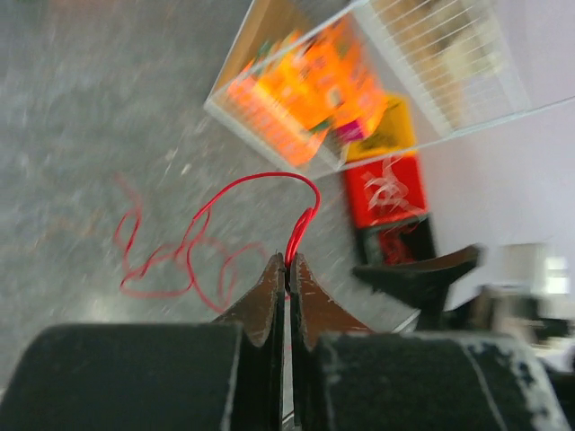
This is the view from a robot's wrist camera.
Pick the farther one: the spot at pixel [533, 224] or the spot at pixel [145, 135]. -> The spot at pixel [533, 224]
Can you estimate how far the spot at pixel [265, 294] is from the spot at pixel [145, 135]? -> 36.7 cm
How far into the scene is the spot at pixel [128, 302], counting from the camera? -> 36.2 cm
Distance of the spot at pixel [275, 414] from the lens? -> 7.1 cm
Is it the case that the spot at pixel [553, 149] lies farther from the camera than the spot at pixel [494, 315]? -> Yes
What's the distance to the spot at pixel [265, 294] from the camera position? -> 9.7 cm
